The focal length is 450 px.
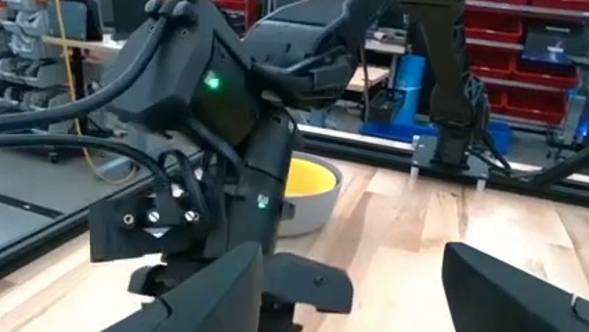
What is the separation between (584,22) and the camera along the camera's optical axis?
12.234 feet

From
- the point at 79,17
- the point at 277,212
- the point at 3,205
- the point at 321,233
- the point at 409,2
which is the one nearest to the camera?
the point at 277,212

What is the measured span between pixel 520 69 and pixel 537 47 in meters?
0.225

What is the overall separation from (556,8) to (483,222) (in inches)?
158.20

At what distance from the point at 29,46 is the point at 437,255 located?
305.1cm

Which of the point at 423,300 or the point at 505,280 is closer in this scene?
the point at 505,280

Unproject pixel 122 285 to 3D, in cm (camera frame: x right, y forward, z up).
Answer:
(-15.4, 40.3, -10.8)

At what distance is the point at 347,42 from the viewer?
1.063ft

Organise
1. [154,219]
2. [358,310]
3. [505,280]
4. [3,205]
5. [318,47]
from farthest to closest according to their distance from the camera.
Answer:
[3,205] > [358,310] > [318,47] > [154,219] > [505,280]

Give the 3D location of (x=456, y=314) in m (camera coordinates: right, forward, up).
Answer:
(0.036, 0.096, -0.033)

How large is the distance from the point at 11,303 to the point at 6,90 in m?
3.228

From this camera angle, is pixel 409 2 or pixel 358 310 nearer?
pixel 358 310

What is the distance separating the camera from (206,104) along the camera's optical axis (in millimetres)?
238

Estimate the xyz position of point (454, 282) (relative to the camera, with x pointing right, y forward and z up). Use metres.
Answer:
(0.036, 0.098, -0.026)

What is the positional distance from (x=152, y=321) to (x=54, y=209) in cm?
263.2

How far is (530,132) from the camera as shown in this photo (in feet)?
12.830

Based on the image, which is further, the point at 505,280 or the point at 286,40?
the point at 286,40

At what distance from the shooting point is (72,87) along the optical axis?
2.978 metres

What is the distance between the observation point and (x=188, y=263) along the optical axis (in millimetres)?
254

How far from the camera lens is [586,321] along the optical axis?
63mm

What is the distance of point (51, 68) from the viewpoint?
293.5 cm

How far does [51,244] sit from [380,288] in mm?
330

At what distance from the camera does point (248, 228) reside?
251 mm
